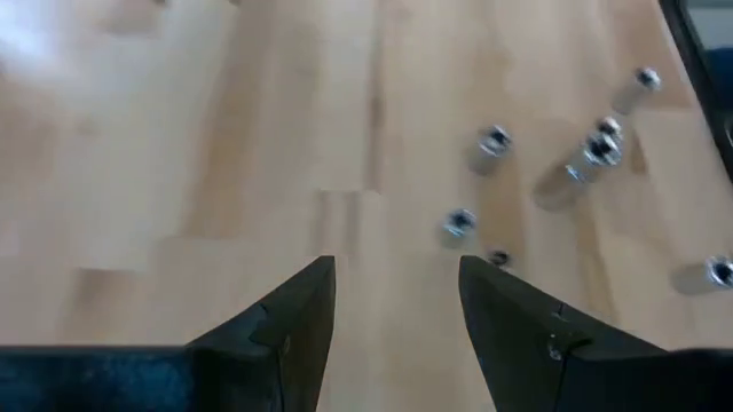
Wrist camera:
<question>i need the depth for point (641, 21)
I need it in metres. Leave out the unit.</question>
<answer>0.298</answer>
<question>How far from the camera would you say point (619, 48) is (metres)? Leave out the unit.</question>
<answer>0.286</answer>
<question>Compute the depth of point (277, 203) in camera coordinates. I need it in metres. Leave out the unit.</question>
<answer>0.230</answer>
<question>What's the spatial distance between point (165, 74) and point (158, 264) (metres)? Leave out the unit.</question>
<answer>0.142</answer>
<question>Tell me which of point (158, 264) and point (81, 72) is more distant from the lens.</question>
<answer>point (81, 72)</answer>
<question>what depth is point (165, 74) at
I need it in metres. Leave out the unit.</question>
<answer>0.266</answer>
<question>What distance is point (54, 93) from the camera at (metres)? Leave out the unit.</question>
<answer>0.258</answer>
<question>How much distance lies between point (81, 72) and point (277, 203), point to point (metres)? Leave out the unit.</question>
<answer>0.182</answer>
